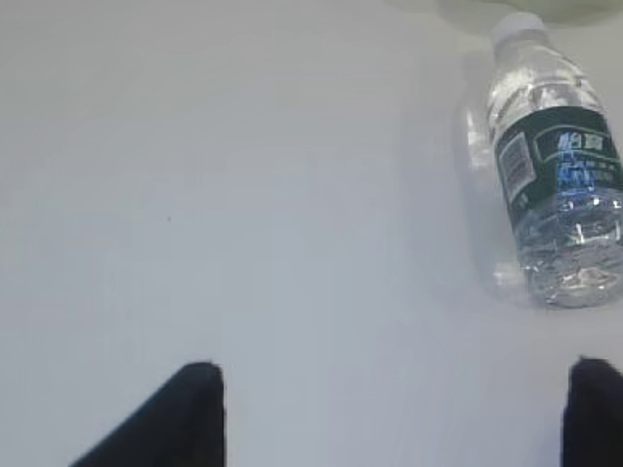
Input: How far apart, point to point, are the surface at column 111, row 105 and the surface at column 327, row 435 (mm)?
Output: 259
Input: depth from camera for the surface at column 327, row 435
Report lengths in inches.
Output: 14.1
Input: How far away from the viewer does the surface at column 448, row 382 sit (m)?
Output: 0.366
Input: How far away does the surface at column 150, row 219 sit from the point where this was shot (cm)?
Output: 44.5
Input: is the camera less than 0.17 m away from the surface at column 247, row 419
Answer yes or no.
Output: no
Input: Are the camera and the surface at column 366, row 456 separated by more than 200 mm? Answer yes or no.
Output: yes
